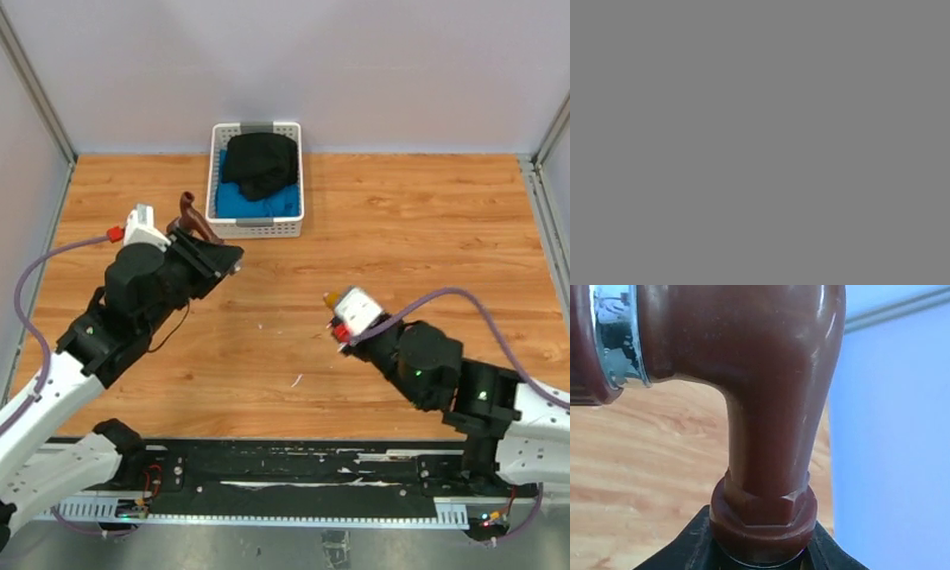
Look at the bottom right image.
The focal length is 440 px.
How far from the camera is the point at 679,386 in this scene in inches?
20.93

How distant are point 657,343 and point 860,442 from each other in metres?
0.873

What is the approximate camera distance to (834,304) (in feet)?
0.239

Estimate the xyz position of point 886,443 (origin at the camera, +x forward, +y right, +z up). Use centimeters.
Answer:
(87.9, 25.6, -3.3)

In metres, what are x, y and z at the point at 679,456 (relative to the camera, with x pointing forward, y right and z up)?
(0.509, -0.094, -0.034)

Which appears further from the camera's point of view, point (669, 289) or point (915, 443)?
point (915, 443)

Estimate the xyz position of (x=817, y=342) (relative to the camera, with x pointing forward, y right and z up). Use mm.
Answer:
(71, 9, 13)

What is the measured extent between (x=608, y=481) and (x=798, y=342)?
1.275ft

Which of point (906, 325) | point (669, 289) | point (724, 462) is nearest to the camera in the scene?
point (669, 289)

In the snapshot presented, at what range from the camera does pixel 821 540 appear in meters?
0.112

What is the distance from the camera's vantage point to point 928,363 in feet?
2.861

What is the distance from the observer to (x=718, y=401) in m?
0.590

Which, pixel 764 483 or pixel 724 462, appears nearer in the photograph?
pixel 764 483

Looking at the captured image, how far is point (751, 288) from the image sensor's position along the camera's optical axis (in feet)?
0.226

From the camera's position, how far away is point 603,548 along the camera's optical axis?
0.403 m

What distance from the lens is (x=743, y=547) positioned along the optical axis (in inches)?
3.85

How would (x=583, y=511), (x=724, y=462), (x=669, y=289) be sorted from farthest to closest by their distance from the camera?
(x=724, y=462) → (x=583, y=511) → (x=669, y=289)

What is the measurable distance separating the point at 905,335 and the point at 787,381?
909mm

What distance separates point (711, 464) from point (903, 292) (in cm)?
58.0

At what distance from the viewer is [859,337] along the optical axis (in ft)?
3.201

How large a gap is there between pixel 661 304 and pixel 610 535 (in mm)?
386

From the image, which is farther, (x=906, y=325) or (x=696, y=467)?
(x=906, y=325)

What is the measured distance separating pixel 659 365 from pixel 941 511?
81.1 centimetres
